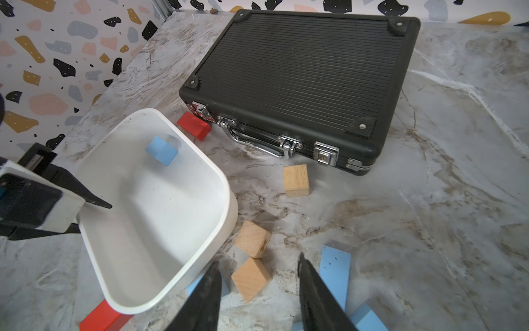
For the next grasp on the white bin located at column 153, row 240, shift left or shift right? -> The white bin located at column 153, row 240? left.
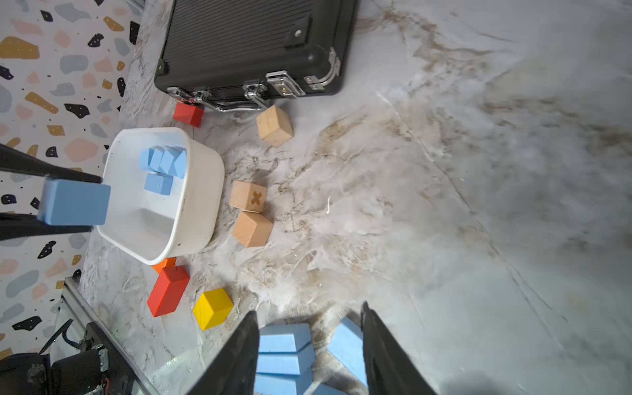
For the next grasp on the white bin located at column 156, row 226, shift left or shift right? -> The white bin located at column 156, row 226? left.
